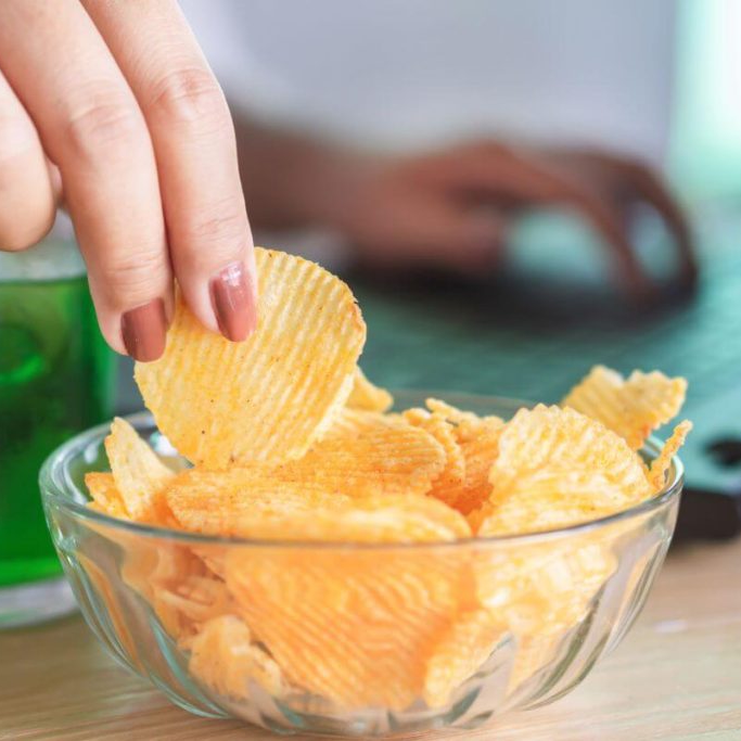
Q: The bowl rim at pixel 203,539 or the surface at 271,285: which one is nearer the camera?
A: the bowl rim at pixel 203,539
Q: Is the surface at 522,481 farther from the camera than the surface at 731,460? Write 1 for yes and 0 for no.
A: 0
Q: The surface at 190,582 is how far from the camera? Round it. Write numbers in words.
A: sixteen inches
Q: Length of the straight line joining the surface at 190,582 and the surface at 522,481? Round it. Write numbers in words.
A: three inches
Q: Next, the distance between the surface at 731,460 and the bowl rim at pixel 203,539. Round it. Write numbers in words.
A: eight inches
